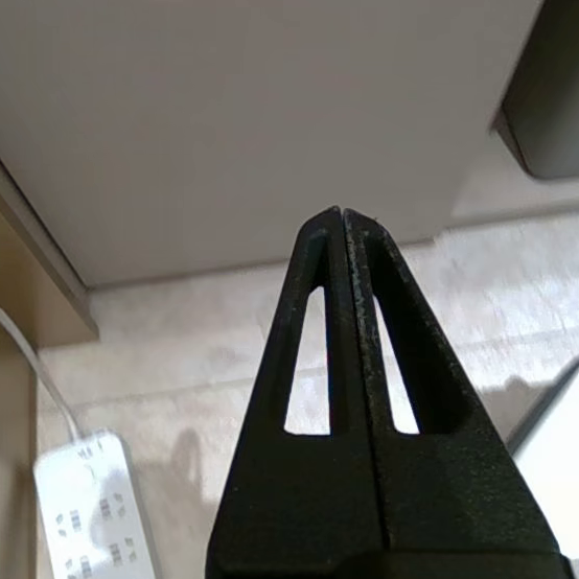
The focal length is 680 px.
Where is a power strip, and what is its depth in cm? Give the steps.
Pixel: (99, 549)
Edges: (46, 539), (141, 518)
Size in pixels = sqrt((141 - 46)**2 + (539 - 518)**2) = 97 px
True size ~ 9.5 cm
Depth = focal length * true size / size in pixels = 680 * 9.5 / 97 = 66.6 cm
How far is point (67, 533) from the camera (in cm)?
68.1
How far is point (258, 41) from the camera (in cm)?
46.0
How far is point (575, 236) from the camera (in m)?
0.813
